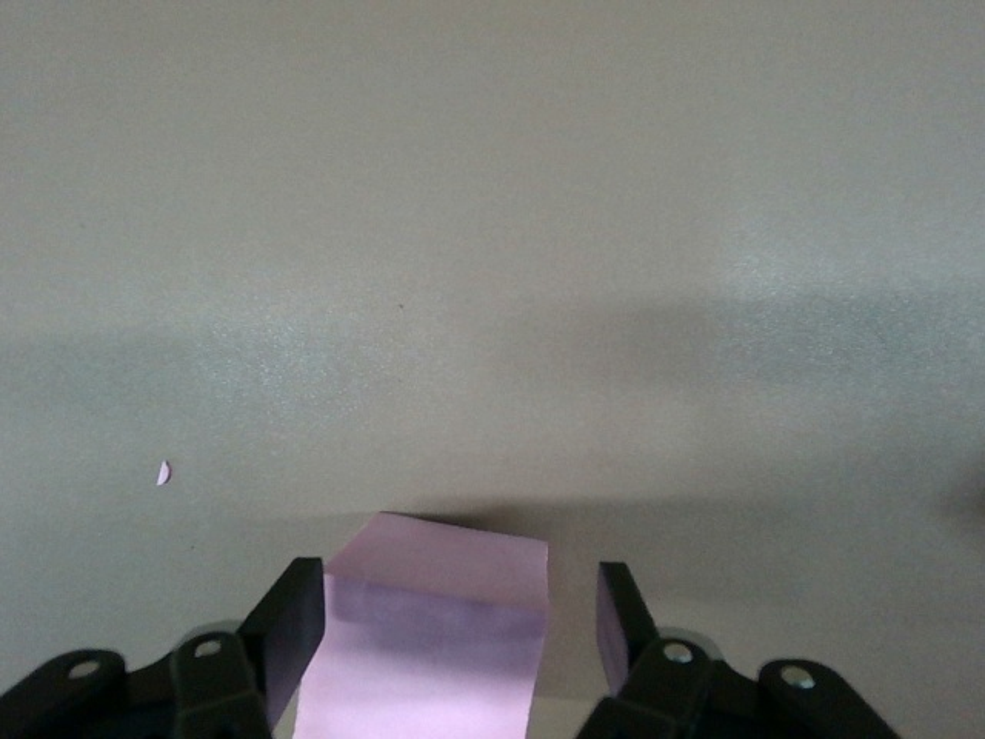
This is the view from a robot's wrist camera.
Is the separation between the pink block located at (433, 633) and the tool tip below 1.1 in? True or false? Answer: True.
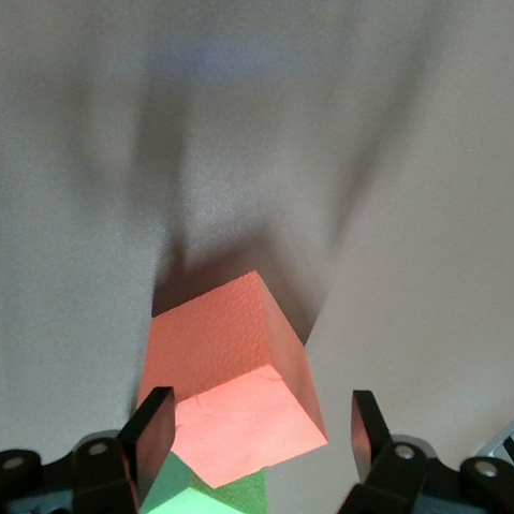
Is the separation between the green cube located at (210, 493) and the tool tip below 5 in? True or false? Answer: True.
